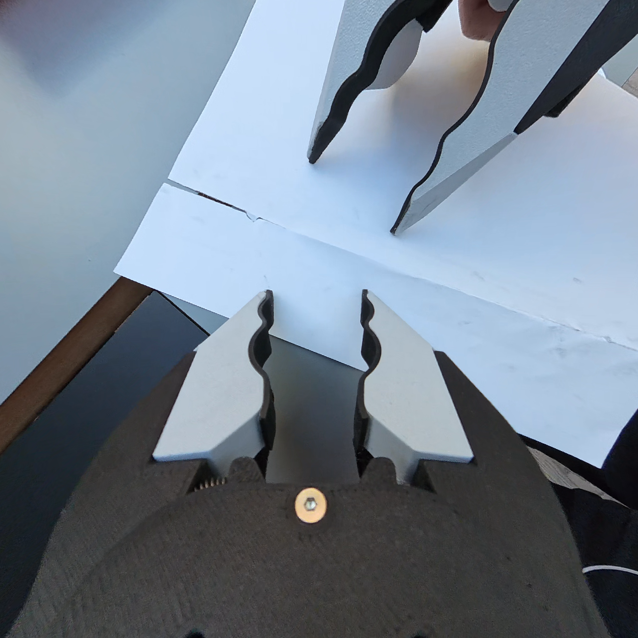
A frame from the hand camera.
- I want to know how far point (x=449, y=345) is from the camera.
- 15.2 cm
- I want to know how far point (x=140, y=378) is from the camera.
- 15.0 cm
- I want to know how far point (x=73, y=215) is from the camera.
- 16.0 cm
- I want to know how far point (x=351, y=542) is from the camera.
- 4.5 cm
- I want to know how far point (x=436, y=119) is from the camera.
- 16.8 cm
